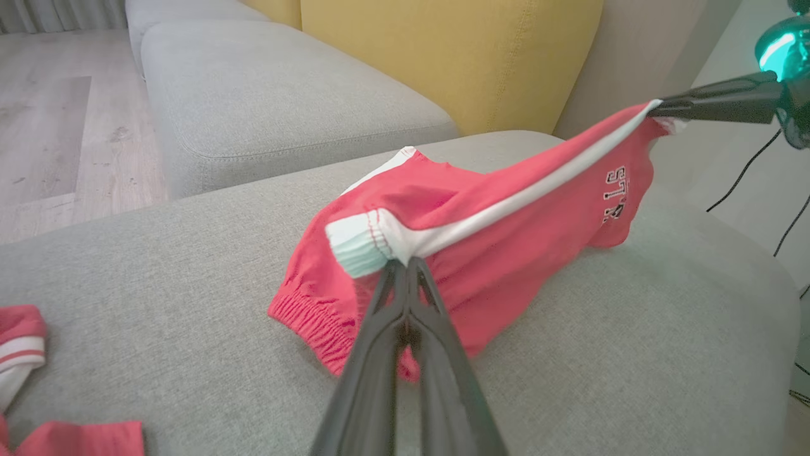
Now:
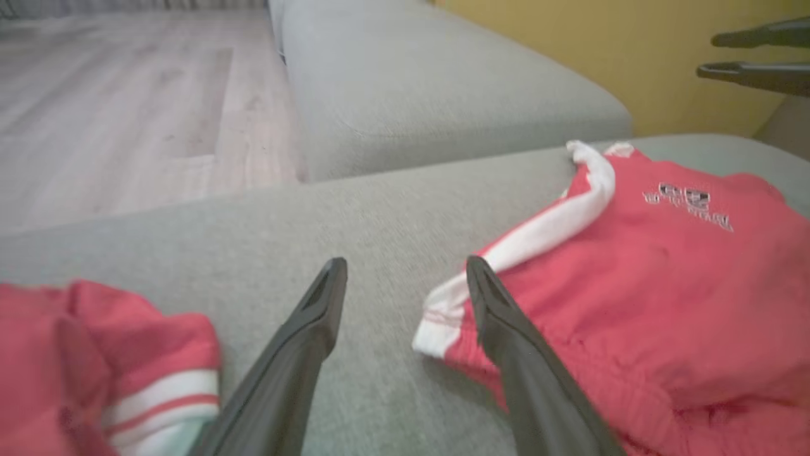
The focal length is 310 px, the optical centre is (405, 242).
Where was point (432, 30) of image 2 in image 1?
[285, 56]
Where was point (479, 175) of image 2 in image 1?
[286, 183]
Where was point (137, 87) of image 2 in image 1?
out of view
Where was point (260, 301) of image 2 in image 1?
[82, 295]
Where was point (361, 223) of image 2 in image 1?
[174, 230]
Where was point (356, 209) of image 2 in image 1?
[173, 221]
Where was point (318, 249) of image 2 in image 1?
[135, 254]
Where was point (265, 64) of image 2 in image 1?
[129, 91]
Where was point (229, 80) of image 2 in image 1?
[87, 110]
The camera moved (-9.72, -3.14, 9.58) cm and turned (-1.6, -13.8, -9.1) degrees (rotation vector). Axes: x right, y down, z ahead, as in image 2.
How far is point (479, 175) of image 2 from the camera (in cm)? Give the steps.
Same point in image 1: (286, 183)
Lens distortion: small
With the camera's turn undone = (286, 183) rotated by (1.6, 13.8, 9.1) degrees = (376, 166)
Parallax in x = 376 - 479 = -103 px
Pixels from centre = 376 - 405 = -29 px
Depth = (focal length * move right - pixels from centre * move ahead) / parallax = (310 * (-9.72) - (-29) * 9.58) / (-103) = (-3013.2 - (-277.82)) / (-103) = -2735.38 / (-103) = 26.6 cm
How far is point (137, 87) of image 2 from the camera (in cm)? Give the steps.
Same point in image 1: out of view, so can't triangulate
Depth ≈ 123.3 cm
